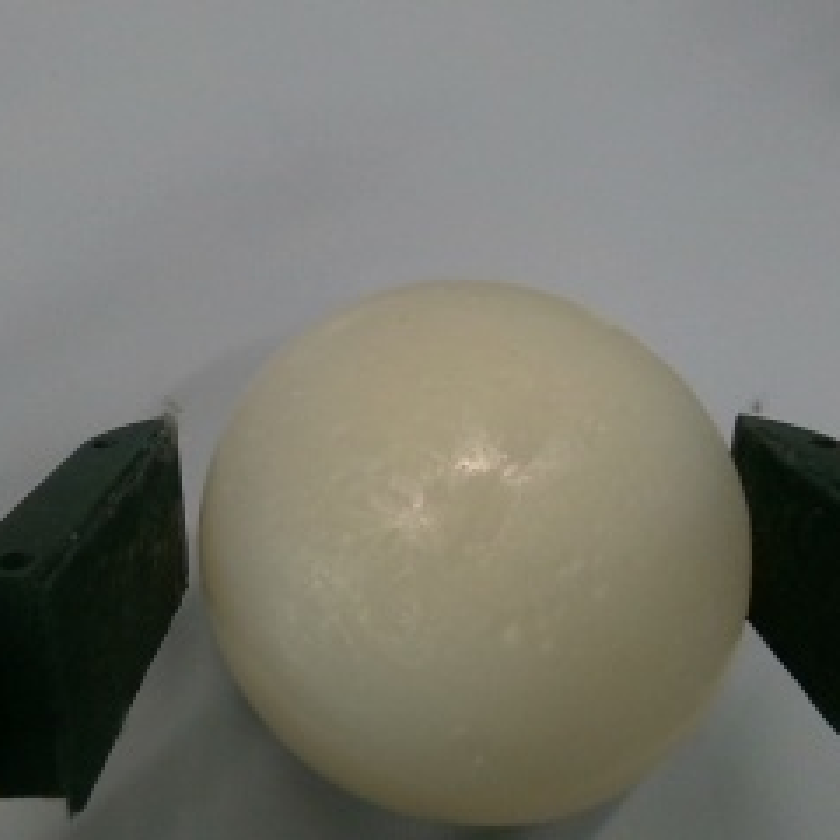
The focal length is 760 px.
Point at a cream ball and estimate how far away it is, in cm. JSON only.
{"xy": [474, 530], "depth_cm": 8.3}
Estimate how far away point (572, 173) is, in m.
0.160
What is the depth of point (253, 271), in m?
0.141
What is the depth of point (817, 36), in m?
0.189
